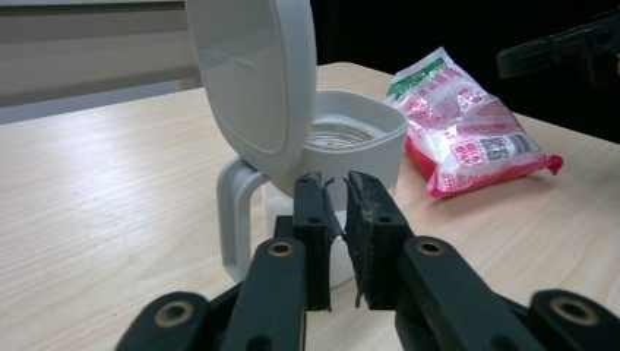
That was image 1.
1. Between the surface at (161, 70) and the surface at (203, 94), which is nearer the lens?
The surface at (203, 94), by the look of it.
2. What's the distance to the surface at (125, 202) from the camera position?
Roughly 272 millimetres.
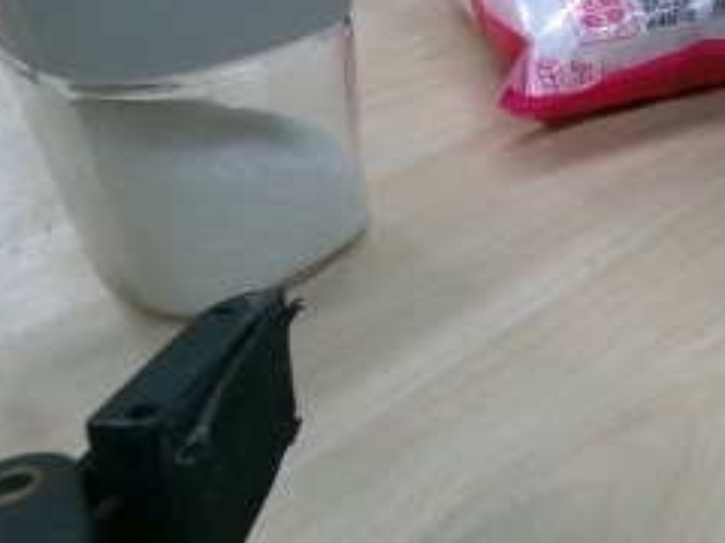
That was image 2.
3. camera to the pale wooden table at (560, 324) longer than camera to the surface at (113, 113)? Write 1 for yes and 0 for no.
1
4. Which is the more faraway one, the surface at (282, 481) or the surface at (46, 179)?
The surface at (46, 179), I'd say.
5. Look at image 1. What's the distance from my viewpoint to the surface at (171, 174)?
310 millimetres, roughly.
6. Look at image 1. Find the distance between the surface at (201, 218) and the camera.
Estimated at 258 millimetres.
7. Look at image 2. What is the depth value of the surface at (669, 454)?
Maybe 138 millimetres.
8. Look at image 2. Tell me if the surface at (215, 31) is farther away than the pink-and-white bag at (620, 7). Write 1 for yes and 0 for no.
0
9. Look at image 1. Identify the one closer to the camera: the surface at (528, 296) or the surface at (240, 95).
The surface at (240, 95) sits closer.
